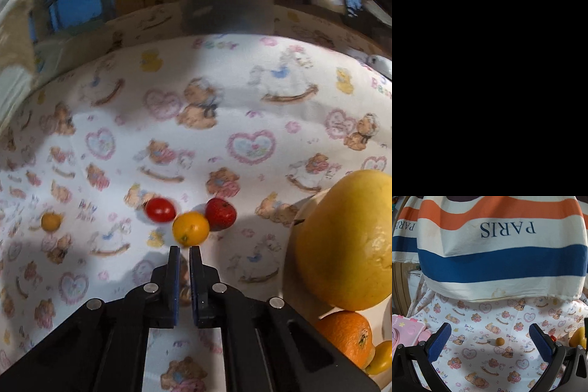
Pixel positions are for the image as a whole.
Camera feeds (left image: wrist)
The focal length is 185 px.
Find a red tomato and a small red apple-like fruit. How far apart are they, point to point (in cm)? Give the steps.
Red tomato: at (160, 210), depth ≈ 15.8 cm
Small red apple-like fruit: at (221, 213), depth ≈ 14.1 cm
Gap in the image plane ≈ 4.9 cm
Depth gap = 15.8 - 14.1 = 1.7 cm
Straight-line distance = √(gap in the image plane² + depth gap²) = √(4.9² + 1.7²) = 5.2 cm
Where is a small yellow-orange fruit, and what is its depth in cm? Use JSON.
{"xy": [191, 228], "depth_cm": 12.9}
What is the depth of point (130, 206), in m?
0.186
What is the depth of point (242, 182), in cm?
15.6
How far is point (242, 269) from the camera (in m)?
0.129
